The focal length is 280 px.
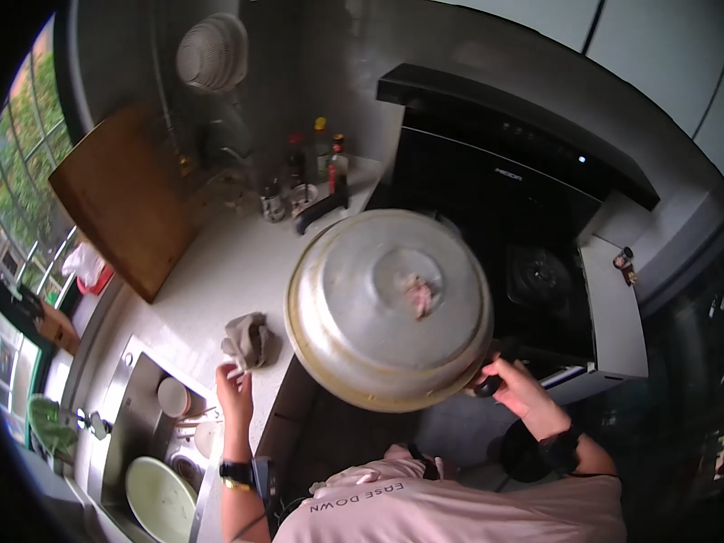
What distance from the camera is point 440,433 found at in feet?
3.82

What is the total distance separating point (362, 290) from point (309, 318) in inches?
2.99

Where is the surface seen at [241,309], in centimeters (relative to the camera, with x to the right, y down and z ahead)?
(-33.5, 10.5, 71.4)

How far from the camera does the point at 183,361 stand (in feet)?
2.04

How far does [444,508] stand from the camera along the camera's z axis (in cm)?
19.4

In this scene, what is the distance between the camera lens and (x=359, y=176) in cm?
106.7

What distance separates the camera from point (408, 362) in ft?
1.02

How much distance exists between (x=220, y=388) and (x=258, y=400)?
212mm

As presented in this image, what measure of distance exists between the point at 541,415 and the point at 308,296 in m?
0.35

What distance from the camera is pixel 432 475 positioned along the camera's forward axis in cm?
38.6

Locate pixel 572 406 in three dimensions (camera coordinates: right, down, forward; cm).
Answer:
(149.2, 103.0, 142.0)

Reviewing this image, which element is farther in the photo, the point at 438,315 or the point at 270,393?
the point at 270,393

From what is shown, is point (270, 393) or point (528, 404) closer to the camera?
point (528, 404)

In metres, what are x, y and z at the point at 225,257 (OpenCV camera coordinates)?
(-0.430, -0.039, 0.794)

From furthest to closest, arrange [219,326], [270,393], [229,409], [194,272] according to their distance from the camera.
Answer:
[194,272], [219,326], [270,393], [229,409]

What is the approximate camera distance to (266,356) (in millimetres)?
623

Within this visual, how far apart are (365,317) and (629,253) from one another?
1.27 m

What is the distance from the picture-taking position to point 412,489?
23.5 cm

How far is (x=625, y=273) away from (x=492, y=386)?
44.01 inches

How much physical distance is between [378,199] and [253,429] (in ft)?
2.76

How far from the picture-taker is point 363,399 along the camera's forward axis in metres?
0.34

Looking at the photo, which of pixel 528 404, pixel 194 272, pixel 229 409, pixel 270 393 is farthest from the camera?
pixel 194 272
